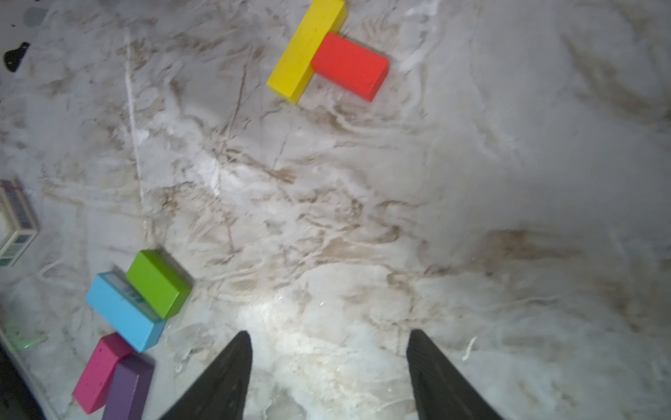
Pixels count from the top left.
Q1. Checking: how far is the red block @ (343, 62) from the yellow block @ (325, 16)? Answer in cm.
A1. 4.5

Q2. So how long's the green block @ (159, 285)? Answer in cm.
A2. 6.3

Q3. How much length does the red block @ (343, 62) have? Answer in cm.
A3. 6.2

